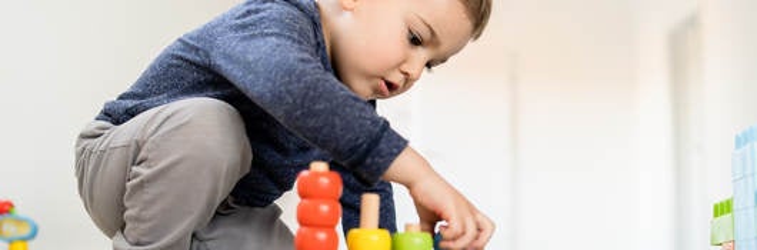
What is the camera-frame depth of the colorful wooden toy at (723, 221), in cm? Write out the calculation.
Edges: (721, 200), (721, 245)
True size across the line of sight ≈ 5.6 cm
Apparent size = 245 − 200 = 45 px
Focal length ≈ 830 px
Depth = focal length × true size / apparent size = 830 × 5.6 / 45 = 103.3 cm
